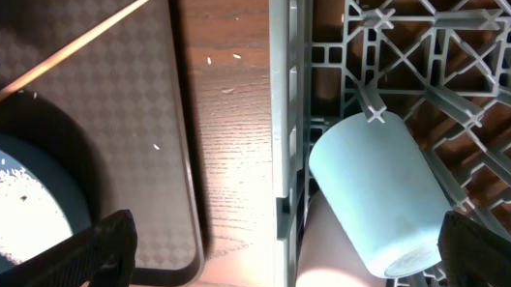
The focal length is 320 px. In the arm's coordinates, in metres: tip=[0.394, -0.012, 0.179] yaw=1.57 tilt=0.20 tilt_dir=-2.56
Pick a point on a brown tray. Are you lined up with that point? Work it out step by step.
Brown tray: at (98, 111)
Going straight down, the gripper lands at: (316, 109)
Error right in the image ~ -0.212 m
Error up in the image ~ -0.011 m
Image right, in the arm's axes = (cos(yaw), sin(yaw)) = (cos(1.57), sin(1.57)) = (0.001, 1.000)
Image up, in the arm's axes = (-sin(yaw), cos(yaw)) = (-1.000, 0.001)
Move = error right * image right + error up * image up = -0.212 * (0.001, 1.000) + (-0.011) * (-1.000, 0.001) = (0.011, -0.212) m
Target = tip + move = (0.394, -0.012) + (0.011, -0.212) = (0.405, -0.224) m
Distance to move = sqrt(0.011**2 + (-0.212)**2) = 0.212 m
Lined up (within 0.02 m)? 0.212 >= 0.02, so no
